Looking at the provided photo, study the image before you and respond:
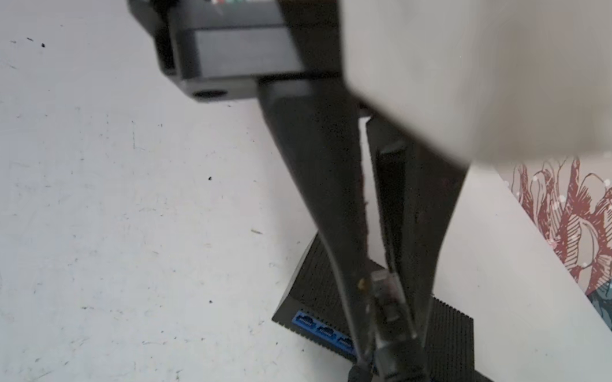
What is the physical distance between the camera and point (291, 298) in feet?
0.773

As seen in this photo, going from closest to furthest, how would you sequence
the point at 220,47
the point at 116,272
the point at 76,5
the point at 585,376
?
the point at 220,47 → the point at 116,272 → the point at 585,376 → the point at 76,5

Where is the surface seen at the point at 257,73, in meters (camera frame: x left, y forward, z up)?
(0.009, 0.087, 0.023)

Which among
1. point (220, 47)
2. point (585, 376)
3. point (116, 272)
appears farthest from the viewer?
point (585, 376)

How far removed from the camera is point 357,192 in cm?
9.7

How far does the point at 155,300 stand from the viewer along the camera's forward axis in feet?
0.773

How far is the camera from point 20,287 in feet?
0.714

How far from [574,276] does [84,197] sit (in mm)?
564

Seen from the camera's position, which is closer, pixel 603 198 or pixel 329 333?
pixel 329 333

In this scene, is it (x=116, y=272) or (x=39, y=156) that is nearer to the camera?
(x=116, y=272)

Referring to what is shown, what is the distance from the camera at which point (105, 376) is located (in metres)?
0.201

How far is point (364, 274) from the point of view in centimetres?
10.3

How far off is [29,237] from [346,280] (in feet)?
0.663

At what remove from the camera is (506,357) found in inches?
12.01

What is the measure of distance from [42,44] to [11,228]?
16.8 centimetres

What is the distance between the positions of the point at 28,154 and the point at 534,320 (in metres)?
0.428

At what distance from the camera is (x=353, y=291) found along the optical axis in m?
0.105

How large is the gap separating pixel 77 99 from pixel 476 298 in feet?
1.168

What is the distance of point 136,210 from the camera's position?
0.273 meters

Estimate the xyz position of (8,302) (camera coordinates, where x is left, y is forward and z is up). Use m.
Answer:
(0.135, 0.212, -0.050)

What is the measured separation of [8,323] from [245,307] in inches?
4.23

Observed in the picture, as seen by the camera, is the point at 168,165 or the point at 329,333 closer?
the point at 329,333

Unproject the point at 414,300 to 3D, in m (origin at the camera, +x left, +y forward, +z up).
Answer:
(-0.032, 0.107, -0.030)
